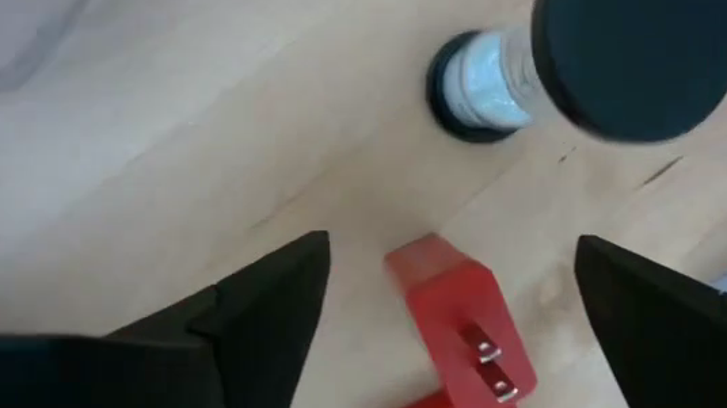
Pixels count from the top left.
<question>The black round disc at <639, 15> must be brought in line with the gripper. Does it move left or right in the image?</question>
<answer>left</answer>
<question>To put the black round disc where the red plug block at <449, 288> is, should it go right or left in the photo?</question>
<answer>left</answer>
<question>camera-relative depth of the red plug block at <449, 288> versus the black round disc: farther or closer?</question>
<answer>farther</answer>
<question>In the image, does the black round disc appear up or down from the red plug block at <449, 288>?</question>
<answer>up</answer>
